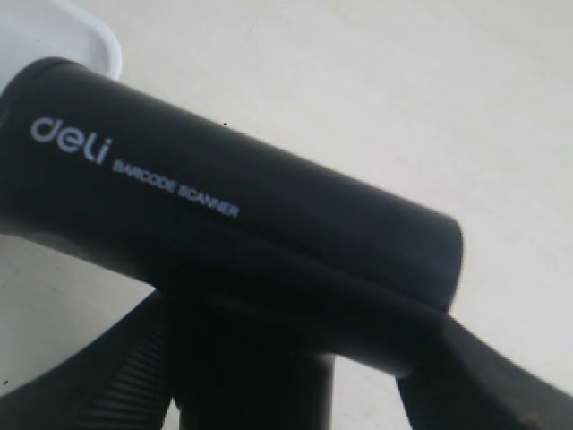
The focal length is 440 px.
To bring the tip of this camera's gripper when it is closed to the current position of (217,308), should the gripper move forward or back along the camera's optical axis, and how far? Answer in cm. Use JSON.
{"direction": "back", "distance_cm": 2.4}

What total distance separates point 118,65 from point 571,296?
27.2cm

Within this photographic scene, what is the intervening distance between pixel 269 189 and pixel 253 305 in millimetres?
24

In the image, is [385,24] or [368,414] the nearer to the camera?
[368,414]

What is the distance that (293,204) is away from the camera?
0.284 ft

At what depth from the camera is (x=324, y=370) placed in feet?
0.351

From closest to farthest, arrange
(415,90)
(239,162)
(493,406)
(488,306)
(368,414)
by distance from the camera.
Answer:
(493,406), (239,162), (368,414), (488,306), (415,90)

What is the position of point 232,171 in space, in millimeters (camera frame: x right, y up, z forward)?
(-10, 5, 87)

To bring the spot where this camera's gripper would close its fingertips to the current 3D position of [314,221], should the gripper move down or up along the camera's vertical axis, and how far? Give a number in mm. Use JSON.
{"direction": "up", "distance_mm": 27}

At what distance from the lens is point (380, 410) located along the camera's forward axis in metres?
0.205

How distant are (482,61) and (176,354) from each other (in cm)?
26.3

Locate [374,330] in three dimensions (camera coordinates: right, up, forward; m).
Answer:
(0.018, -0.027, 0.089)

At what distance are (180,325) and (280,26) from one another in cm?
20.6

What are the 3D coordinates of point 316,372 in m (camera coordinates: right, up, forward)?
(0.007, -0.042, 0.105)

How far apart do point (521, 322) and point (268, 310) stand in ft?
0.647

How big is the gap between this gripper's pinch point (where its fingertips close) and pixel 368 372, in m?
0.109

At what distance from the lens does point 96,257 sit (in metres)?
0.090

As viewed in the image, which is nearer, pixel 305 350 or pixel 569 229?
pixel 305 350

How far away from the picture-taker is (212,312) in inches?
3.92

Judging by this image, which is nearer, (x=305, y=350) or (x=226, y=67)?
(x=305, y=350)

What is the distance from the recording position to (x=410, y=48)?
10.83 inches

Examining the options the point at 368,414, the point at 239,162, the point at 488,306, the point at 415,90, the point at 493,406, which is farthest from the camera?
the point at 415,90

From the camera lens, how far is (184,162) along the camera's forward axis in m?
0.085

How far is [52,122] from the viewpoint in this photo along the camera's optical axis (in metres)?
0.084

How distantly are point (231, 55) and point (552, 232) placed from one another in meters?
0.209

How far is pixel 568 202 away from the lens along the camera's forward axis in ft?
0.860

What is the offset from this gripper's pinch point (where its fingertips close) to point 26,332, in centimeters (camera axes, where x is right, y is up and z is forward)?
(-10.9, -2.5, 6.9)
